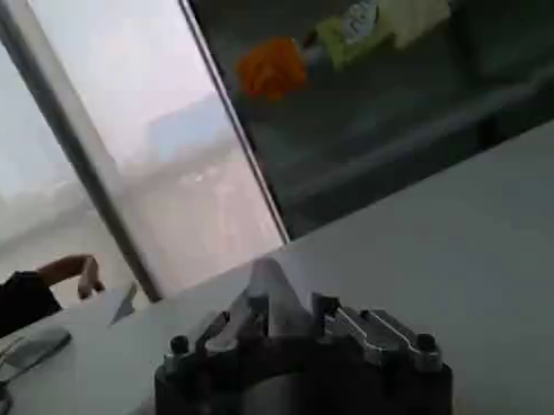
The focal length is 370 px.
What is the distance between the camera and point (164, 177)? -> Depth: 166.3 centimetres.
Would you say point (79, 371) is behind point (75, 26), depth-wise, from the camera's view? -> no
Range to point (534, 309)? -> About 28.8 centimetres.
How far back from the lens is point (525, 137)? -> The camera is 61.9 centimetres from point (525, 137).
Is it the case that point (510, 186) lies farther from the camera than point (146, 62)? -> no
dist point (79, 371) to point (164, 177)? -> Roughly 124.1 centimetres in a straight line.
